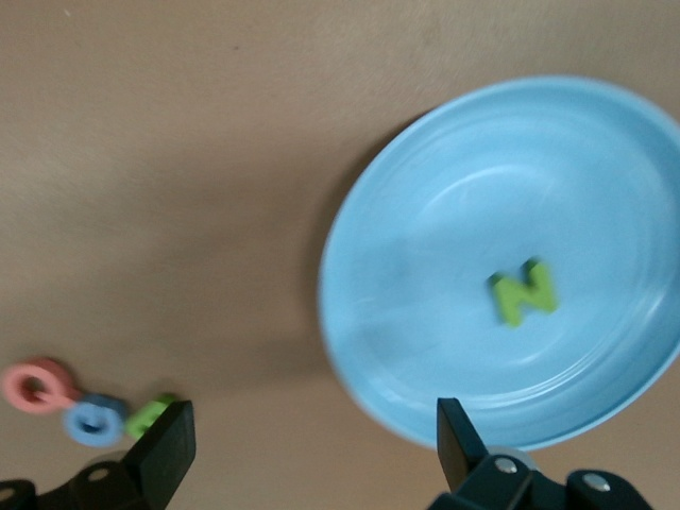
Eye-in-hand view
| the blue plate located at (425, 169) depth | 20.3 cm |
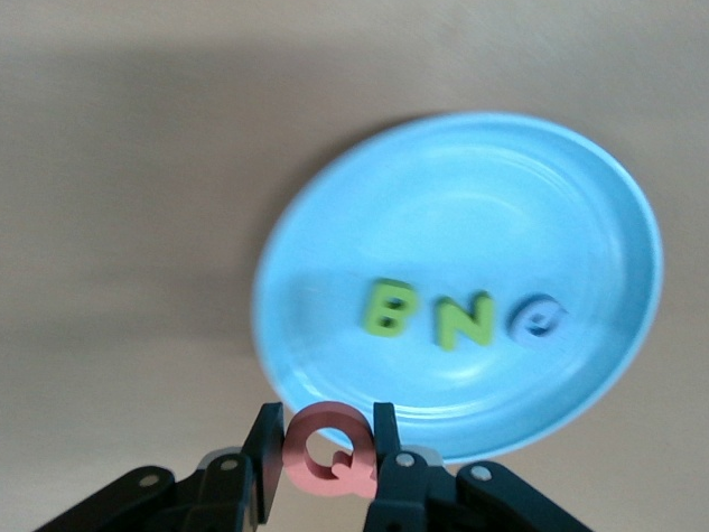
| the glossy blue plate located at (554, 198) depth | 20.9 cm |
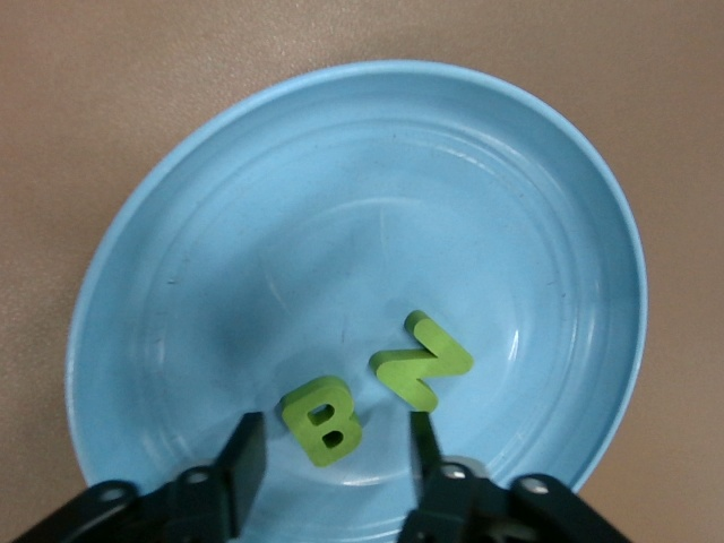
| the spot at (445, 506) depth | 9.7 cm |
